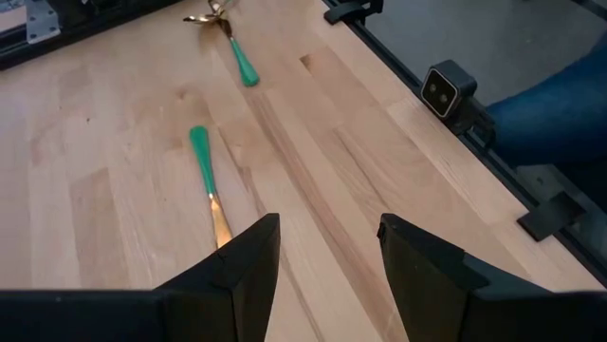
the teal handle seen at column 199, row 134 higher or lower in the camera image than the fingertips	higher
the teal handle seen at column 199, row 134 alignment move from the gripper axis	left: 14.1 centimeters and down: 2.6 centimeters
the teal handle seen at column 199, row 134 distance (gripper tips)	30.9 centimeters
